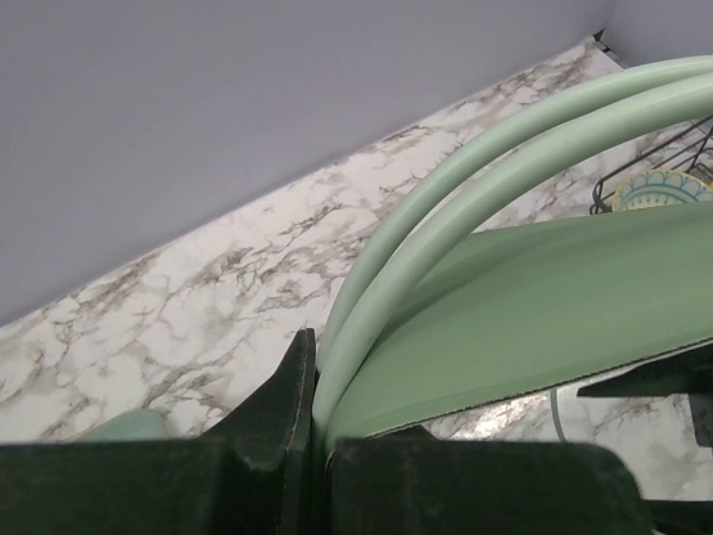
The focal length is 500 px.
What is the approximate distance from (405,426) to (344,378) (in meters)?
0.016

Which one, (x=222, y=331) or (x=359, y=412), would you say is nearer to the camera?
(x=359, y=412)

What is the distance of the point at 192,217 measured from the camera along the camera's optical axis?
73.3 centimetres

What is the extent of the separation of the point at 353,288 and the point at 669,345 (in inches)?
2.25

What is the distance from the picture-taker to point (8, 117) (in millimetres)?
499

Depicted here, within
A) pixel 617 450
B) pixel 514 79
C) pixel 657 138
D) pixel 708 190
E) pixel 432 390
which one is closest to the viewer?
pixel 432 390

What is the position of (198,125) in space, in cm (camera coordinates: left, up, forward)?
(19.3, 17.3, 62.1)

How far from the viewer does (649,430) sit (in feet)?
1.819

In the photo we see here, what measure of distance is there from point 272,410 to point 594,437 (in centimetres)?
57.1

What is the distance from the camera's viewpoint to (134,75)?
53.3cm

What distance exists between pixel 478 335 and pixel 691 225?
0.143 ft

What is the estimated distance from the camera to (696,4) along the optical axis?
28.82 inches

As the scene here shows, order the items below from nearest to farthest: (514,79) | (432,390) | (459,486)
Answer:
(459,486)
(432,390)
(514,79)

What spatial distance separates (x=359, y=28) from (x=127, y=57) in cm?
27.5

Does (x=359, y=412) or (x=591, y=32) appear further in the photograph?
(x=591, y=32)

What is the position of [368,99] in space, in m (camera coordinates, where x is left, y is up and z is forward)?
(-0.017, 0.241, 0.730)

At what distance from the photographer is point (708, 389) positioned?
335 mm

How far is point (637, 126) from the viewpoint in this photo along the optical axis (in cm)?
7.7

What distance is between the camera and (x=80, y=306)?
0.698 m

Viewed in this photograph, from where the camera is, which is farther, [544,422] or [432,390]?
[544,422]

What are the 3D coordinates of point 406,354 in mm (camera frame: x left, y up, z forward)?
(-9, -15, 86)

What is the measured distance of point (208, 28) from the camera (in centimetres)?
53.6

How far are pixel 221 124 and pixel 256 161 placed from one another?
3.51 inches
